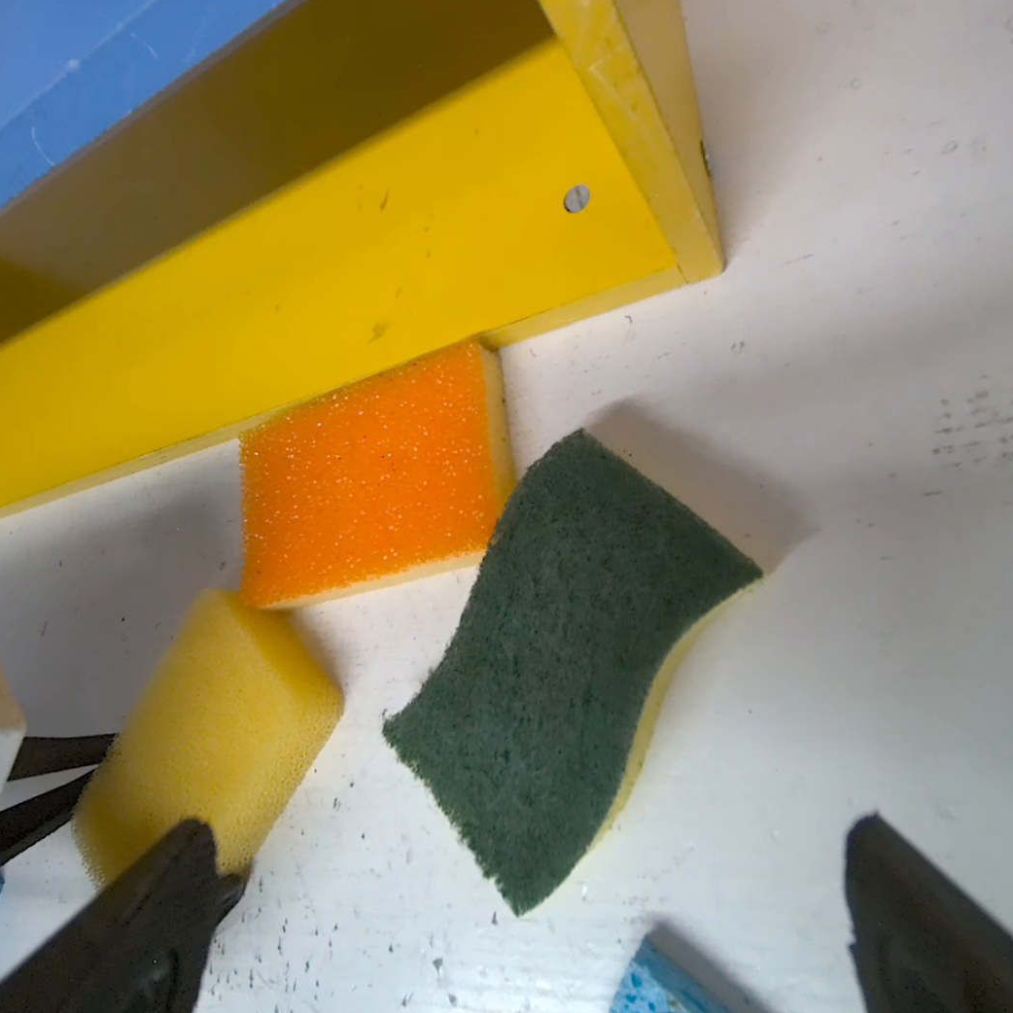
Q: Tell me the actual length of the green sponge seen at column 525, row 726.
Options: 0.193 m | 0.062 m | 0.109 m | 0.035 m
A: 0.109 m
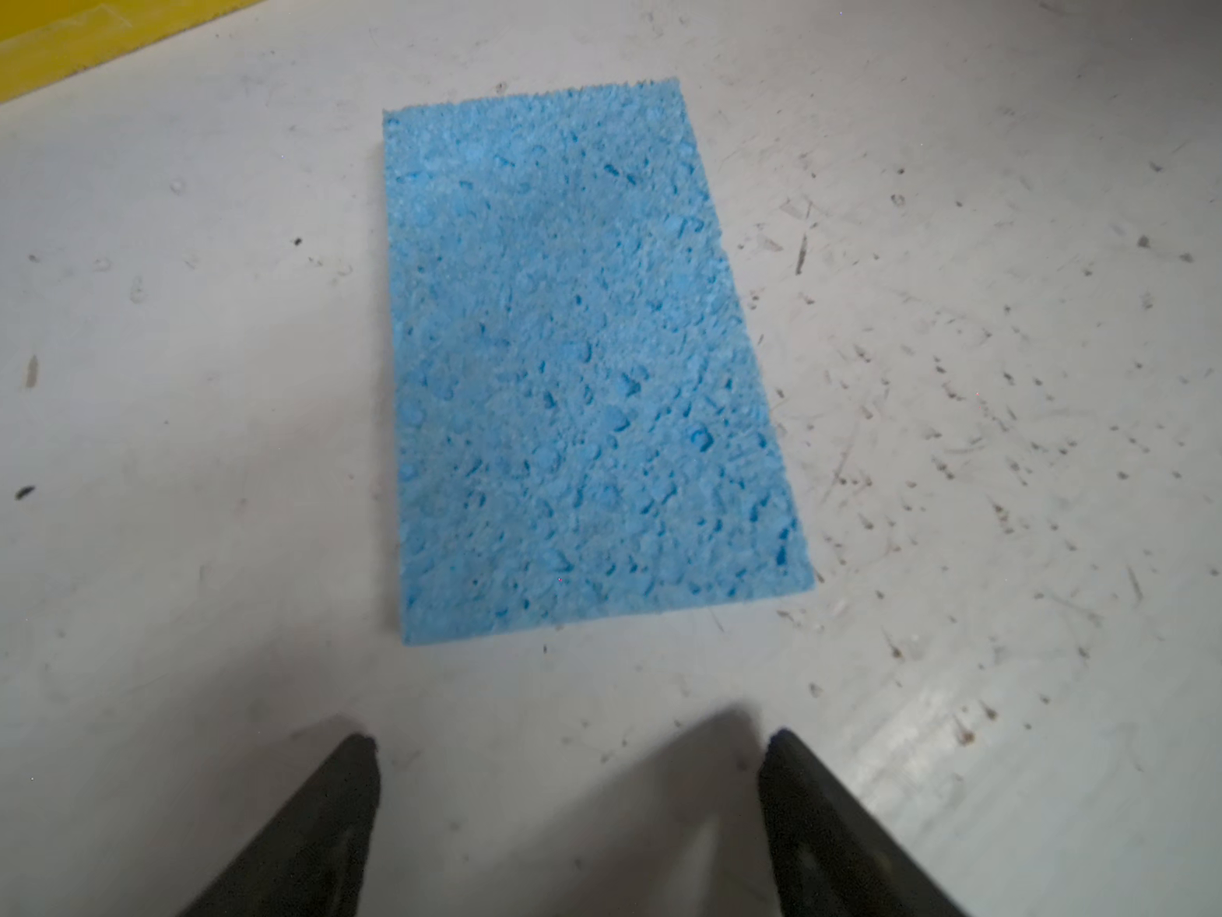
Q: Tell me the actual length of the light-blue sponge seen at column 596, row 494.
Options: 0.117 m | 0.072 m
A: 0.117 m
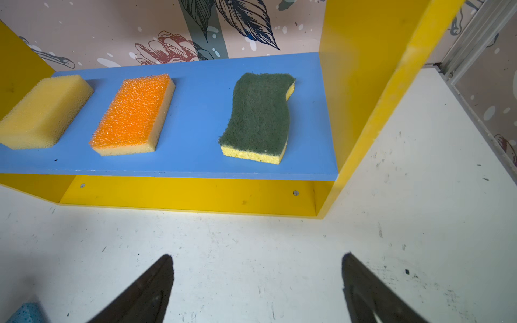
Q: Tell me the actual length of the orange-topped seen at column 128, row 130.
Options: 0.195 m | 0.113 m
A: 0.113 m
